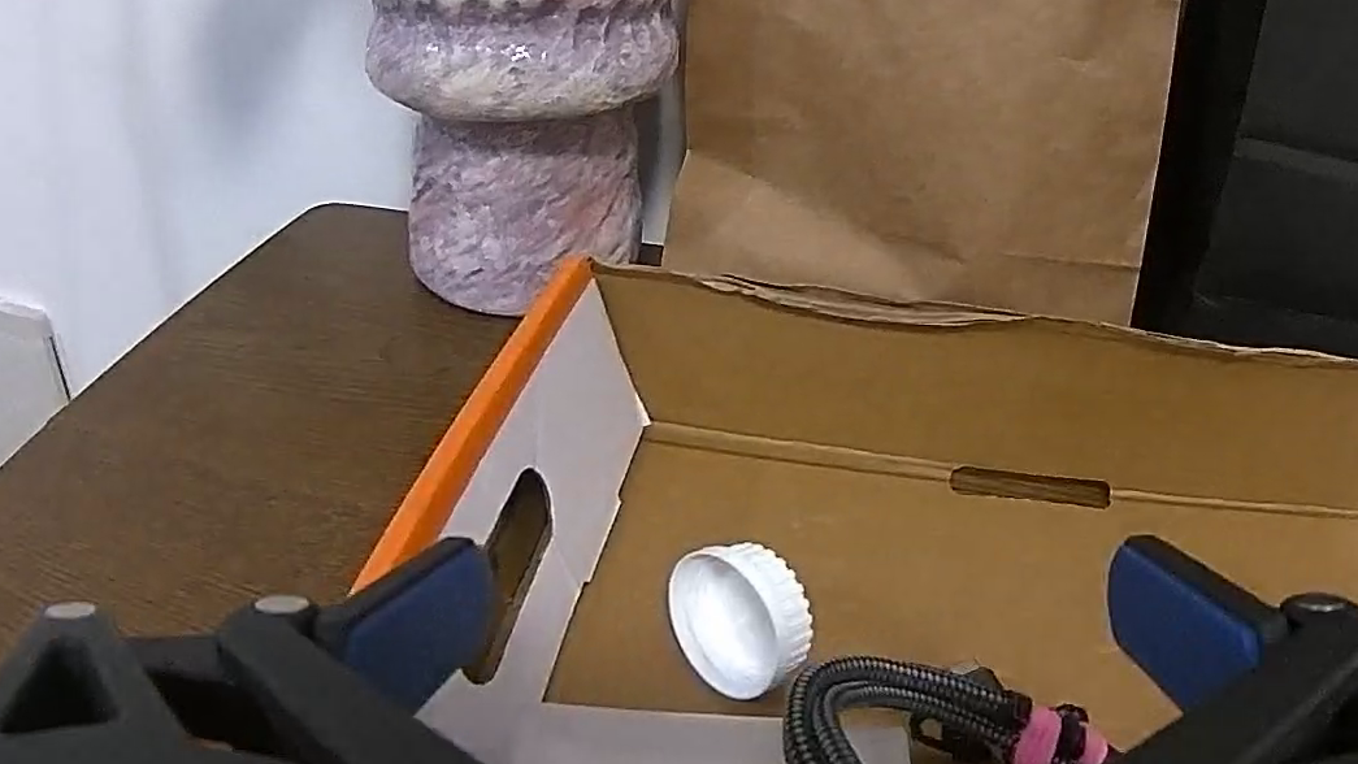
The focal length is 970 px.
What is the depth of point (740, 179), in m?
0.42
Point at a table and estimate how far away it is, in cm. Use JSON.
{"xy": [198, 376], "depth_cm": 34.6}
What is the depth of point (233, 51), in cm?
49.4
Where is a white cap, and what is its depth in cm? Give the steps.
Pixel: (743, 615)
Edge pixels: (708, 547), (775, 689)
Span in the image = sqrt((775 - 708)^2 + (689 - 547)^2) = 157 px
Physical span ≈ 4.1 cm
Distance = focal length * physical span / span in the image = 970 * 4.1 / 157 = 25.3 cm
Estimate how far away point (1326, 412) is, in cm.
31.4
